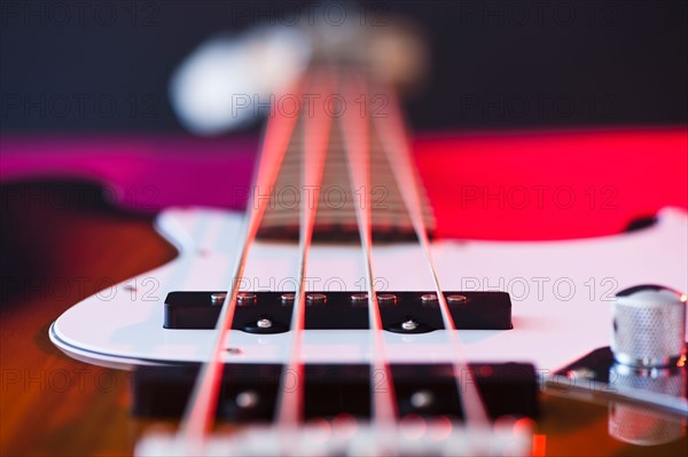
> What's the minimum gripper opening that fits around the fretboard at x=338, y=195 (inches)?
2.3 inches.
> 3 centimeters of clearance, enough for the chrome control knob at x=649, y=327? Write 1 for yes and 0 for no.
1
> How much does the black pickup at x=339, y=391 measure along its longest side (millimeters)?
90 millimeters.
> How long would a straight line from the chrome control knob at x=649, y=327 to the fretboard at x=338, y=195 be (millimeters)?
218 millimeters.
